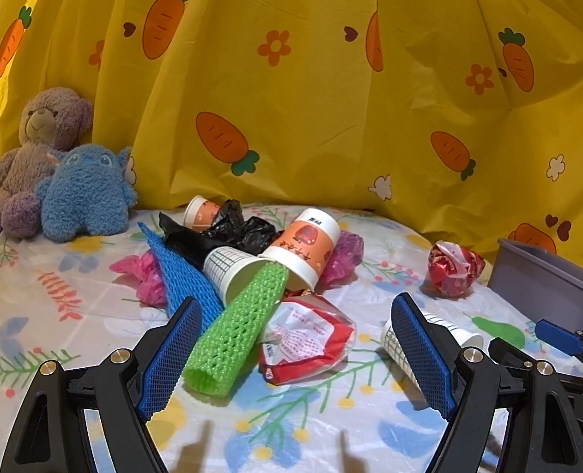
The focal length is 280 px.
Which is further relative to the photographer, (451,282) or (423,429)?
(451,282)

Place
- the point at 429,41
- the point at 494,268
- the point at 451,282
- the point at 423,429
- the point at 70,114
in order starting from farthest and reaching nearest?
the point at 429,41, the point at 70,114, the point at 494,268, the point at 451,282, the point at 423,429

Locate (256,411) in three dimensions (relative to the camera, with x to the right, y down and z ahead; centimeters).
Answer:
(-2.6, 12.8, 17.5)

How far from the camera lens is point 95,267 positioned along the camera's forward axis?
1.032ft

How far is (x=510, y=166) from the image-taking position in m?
0.580

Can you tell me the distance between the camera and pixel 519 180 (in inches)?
21.75

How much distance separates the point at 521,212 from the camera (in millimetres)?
546

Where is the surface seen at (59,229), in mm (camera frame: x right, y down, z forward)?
(-370, -8, 336)

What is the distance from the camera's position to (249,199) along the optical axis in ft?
2.009

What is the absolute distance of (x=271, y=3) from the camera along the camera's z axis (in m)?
0.447

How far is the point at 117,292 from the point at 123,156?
12.67 inches

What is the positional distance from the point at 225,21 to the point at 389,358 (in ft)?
2.088

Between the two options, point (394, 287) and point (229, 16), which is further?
point (229, 16)

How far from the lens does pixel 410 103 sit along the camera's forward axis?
58.2cm

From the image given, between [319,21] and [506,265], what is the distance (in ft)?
1.764

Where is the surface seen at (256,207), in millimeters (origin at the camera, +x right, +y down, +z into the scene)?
(-72, -59, 577)

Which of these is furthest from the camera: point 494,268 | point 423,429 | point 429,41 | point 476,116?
point 476,116

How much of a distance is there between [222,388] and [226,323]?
4.8 centimetres

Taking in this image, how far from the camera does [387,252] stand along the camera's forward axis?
46.2 cm

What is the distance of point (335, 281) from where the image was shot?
373mm

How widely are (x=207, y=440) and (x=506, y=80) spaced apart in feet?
2.958

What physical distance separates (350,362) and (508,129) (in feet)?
2.484

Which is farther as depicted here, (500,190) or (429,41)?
(500,190)
